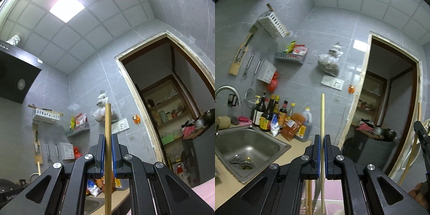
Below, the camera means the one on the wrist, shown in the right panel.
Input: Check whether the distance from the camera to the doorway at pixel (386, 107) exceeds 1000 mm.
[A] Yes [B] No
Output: [A]
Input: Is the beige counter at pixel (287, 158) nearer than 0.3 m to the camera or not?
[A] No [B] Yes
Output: [A]
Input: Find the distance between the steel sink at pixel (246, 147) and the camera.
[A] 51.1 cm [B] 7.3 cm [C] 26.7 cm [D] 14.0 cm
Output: [A]
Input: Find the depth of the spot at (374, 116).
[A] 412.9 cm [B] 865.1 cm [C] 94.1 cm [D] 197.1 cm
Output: [D]
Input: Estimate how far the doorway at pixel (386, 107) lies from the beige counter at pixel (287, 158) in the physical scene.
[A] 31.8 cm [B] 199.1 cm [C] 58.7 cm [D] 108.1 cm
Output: [B]
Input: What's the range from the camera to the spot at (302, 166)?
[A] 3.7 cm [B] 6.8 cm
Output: [B]
